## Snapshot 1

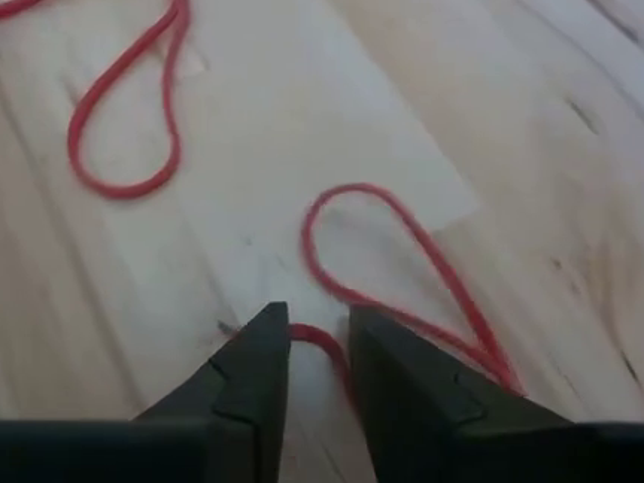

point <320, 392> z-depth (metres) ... 0.10
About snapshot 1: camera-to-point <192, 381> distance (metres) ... 0.07
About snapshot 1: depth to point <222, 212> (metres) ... 0.10
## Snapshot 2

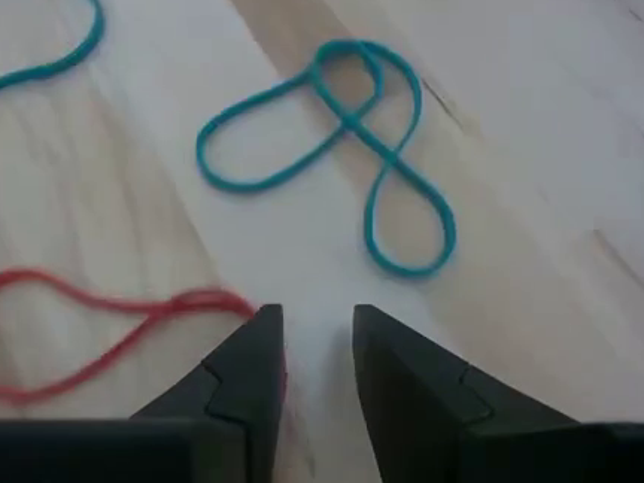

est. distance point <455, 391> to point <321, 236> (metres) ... 0.07
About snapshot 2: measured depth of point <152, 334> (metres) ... 0.11
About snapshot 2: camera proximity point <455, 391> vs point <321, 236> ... point <455, 391>
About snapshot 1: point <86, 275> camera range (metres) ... 0.09
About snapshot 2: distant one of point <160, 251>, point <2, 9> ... point <2, 9>
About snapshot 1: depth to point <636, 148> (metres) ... 0.13
